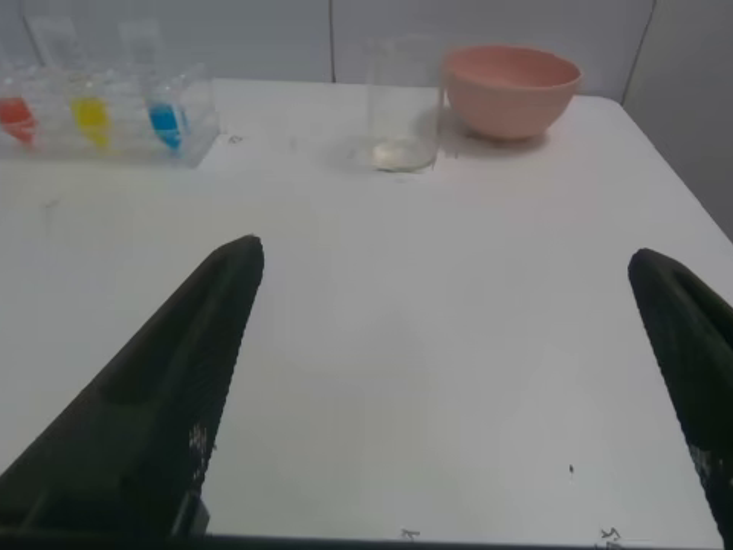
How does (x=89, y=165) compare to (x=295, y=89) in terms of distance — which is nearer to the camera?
(x=89, y=165)

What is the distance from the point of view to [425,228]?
414mm

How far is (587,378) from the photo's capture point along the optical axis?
0.950ft

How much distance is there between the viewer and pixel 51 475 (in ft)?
0.214

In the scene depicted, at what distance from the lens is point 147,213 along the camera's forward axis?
43.8cm

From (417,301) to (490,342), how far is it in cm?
6.0

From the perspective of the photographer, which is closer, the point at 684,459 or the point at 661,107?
the point at 684,459

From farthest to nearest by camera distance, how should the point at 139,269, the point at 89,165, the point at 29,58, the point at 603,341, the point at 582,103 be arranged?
1. the point at 29,58
2. the point at 582,103
3. the point at 89,165
4. the point at 139,269
5. the point at 603,341

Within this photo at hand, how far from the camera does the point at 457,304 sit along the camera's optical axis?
0.342 m

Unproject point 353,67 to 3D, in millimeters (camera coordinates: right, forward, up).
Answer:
(-16, 670, 278)

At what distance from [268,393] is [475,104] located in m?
0.358

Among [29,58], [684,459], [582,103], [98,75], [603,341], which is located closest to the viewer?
[684,459]

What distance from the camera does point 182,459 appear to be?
0.081m

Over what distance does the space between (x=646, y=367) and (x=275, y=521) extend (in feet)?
0.764

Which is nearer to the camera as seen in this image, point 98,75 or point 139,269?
point 139,269

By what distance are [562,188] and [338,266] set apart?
239 mm

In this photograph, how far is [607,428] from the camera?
0.263 m

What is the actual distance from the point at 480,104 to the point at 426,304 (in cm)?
25.4

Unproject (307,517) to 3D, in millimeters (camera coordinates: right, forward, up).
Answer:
(-27, 233, -113)

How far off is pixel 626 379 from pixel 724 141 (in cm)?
60.6

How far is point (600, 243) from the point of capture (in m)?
0.395

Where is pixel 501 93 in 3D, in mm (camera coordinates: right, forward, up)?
(131, 470, 174)

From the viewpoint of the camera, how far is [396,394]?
0.285 meters
